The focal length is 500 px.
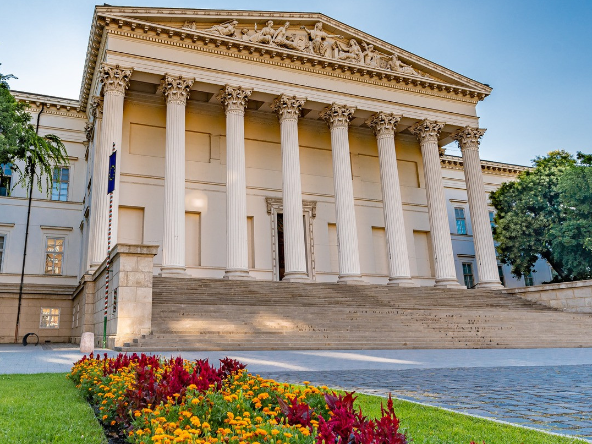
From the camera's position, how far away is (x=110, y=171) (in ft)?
60.3

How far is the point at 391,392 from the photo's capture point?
25.1ft

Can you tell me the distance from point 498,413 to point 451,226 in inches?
1455

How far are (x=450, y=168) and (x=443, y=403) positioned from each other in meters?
38.2

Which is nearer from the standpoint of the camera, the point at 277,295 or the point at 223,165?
the point at 277,295

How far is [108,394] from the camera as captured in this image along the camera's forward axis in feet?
18.3

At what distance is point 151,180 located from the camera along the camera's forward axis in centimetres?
2590

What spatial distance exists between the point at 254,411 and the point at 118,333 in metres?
11.1

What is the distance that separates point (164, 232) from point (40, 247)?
36.6 feet

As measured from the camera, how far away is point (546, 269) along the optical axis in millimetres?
44870

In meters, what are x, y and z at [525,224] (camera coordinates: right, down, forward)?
(15.09, 0.04, 37.45)

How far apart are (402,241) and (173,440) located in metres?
25.1

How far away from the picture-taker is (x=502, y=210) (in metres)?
40.2

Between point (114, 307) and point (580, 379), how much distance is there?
11919 mm

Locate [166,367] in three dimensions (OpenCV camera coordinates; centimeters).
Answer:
(-188, 208, 695)

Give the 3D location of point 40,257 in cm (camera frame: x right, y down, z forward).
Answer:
(-1526, 212, 2745)

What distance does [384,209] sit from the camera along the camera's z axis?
1127 inches

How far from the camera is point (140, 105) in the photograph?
2644 cm

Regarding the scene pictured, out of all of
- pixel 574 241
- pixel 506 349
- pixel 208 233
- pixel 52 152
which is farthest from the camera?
pixel 574 241

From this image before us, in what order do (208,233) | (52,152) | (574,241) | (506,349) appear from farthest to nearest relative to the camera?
1. (574,241)
2. (208,233)
3. (52,152)
4. (506,349)

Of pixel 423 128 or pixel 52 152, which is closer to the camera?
pixel 52 152

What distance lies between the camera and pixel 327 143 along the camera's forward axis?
31.8m

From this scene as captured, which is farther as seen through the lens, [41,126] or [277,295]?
[41,126]
